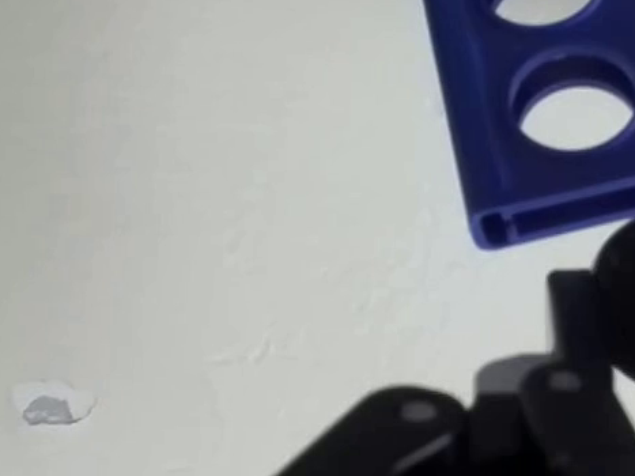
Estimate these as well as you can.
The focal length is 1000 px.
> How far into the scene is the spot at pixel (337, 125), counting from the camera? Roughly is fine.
16in
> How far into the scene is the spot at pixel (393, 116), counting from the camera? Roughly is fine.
16in
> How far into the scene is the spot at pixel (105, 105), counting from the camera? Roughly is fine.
15in
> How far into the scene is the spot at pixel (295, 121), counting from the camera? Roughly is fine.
16in
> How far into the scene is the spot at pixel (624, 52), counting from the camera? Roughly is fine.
8in
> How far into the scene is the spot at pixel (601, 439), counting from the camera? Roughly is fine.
4in
